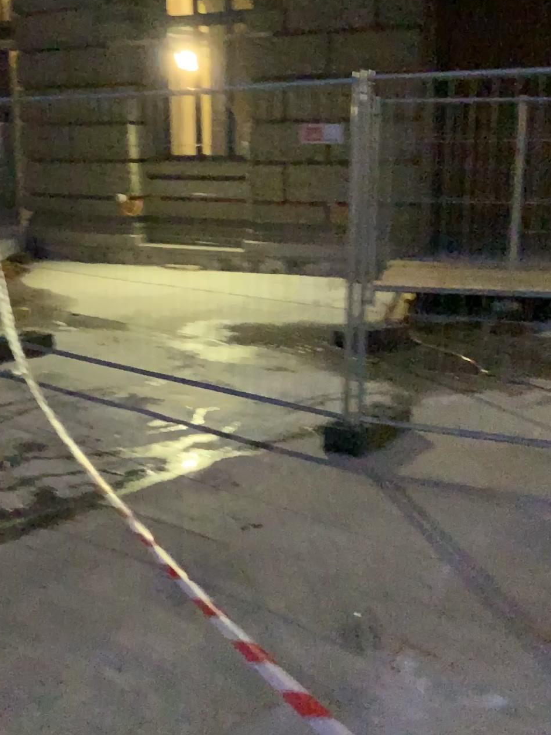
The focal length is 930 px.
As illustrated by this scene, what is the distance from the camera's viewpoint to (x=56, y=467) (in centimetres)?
465

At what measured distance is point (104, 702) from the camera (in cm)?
267

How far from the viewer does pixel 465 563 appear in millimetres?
3621

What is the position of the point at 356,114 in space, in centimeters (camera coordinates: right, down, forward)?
(41, -127, 462)

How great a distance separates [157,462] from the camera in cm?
479

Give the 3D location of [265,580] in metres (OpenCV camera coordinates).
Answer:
(-0.04, 0.79, 3.47)

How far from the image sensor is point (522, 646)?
3.01 metres

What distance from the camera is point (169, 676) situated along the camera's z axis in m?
2.81

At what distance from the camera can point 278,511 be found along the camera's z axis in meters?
4.16

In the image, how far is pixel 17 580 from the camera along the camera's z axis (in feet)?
11.2

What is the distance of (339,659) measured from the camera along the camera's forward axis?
292 cm

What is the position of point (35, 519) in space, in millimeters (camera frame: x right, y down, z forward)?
(-1031, 650, 3993)
